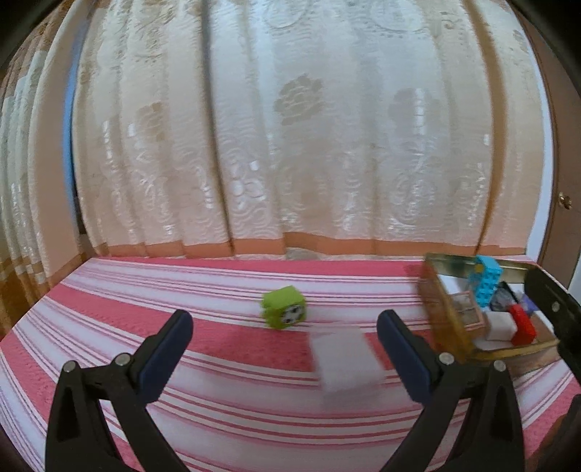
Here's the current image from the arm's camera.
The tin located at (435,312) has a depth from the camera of 8.1 in.
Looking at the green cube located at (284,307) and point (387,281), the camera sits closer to the green cube located at (284,307).
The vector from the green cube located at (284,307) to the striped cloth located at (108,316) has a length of 9.8 in.
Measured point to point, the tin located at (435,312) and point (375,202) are 7.9 in apart.
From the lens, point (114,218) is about 14.2 in away.
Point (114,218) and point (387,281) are 20.6 in apart.
